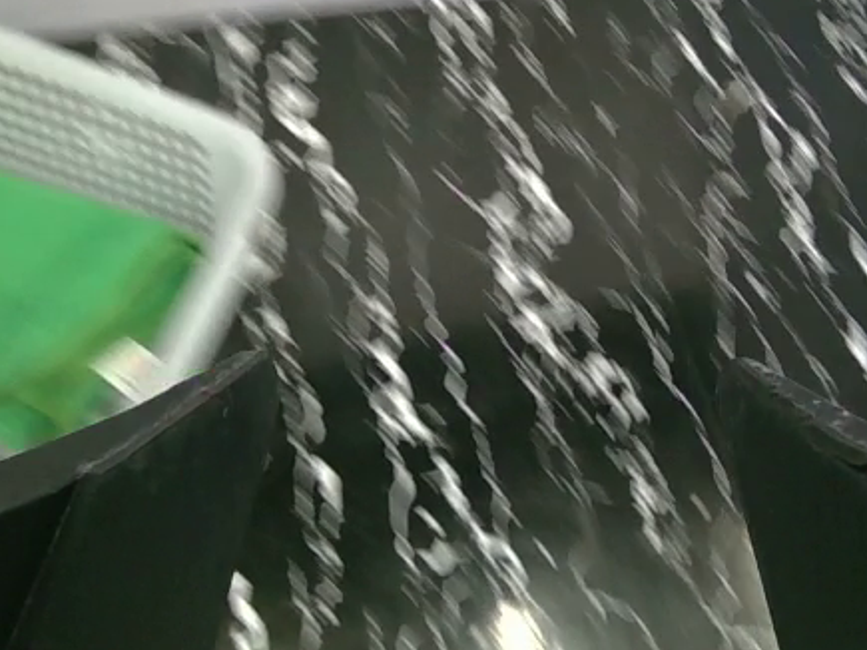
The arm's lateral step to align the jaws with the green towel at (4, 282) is 27.7 centimeters to the left.
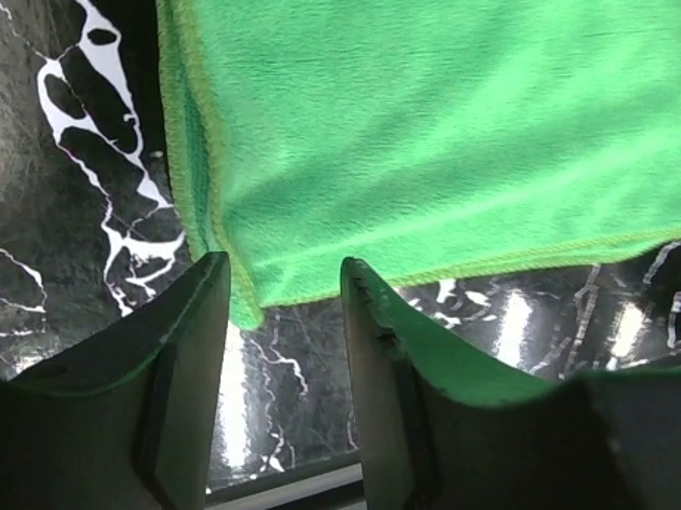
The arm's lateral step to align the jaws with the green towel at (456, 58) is 5.5 centimeters to the right.
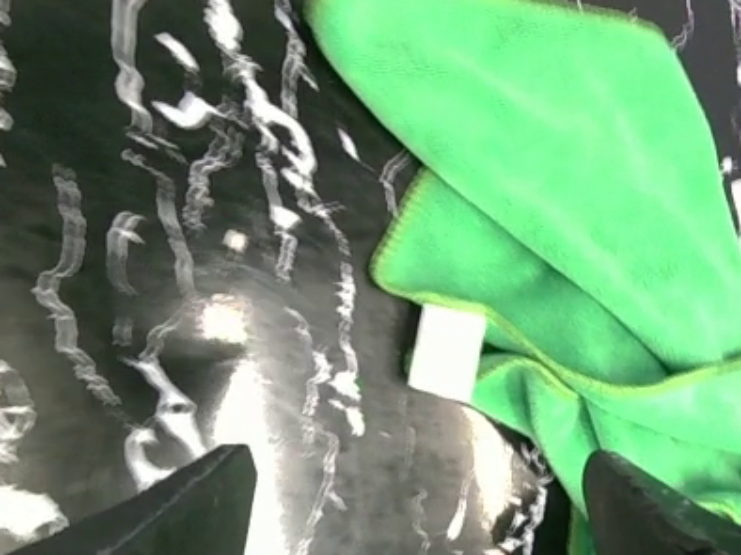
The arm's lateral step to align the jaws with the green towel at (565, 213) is 5.9 centimeters to the right.
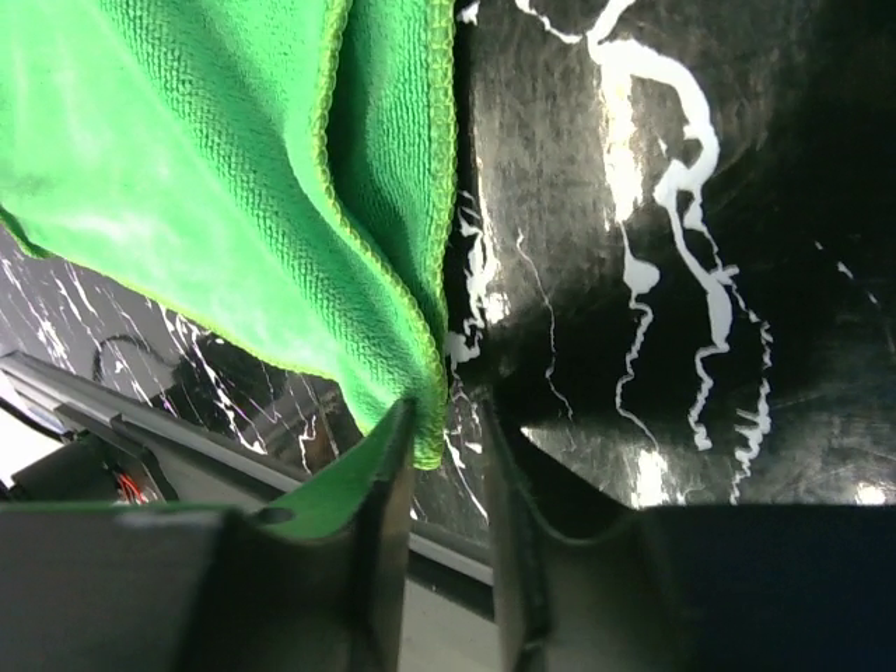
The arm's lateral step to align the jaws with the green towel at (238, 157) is 5.1 centimeters to the left.
